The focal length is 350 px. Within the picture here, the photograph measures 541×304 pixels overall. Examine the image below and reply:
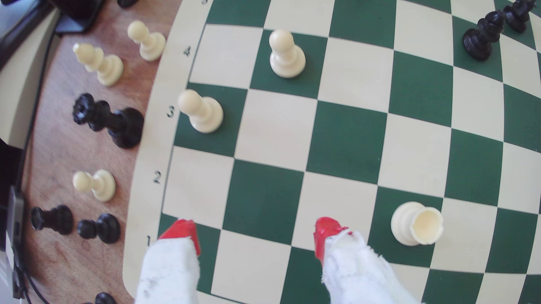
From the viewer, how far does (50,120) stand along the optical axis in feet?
0.662

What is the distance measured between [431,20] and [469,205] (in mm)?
108

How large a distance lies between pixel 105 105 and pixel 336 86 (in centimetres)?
12.1

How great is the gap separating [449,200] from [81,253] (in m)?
0.225

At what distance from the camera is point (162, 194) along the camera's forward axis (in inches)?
7.10

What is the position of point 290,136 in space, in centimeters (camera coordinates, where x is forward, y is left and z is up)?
(17.5, -0.3, 1.1)

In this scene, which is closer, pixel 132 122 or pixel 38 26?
pixel 132 122

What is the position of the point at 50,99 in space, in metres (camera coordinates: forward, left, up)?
(0.204, 0.180, 0.046)

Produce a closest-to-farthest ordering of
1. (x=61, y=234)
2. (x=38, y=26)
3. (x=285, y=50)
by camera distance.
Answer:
(x=285, y=50), (x=61, y=234), (x=38, y=26)

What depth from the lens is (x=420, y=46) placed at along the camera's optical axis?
171 millimetres

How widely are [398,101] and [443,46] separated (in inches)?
1.85

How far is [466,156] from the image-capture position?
0.529 feet

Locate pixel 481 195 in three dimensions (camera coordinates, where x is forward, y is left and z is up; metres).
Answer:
(0.157, -0.106, -0.020)

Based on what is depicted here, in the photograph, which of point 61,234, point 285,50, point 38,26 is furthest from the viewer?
point 38,26

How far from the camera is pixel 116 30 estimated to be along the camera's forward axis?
0.200m

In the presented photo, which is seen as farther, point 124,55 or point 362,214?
point 124,55

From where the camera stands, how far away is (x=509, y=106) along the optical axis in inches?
6.31

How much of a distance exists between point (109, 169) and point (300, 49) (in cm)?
13.2

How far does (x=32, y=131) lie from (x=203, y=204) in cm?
16.8

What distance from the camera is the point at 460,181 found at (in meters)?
0.160

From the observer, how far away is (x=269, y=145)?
17.5cm

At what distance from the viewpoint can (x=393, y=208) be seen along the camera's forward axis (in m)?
0.163

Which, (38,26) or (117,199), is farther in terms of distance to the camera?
(38,26)
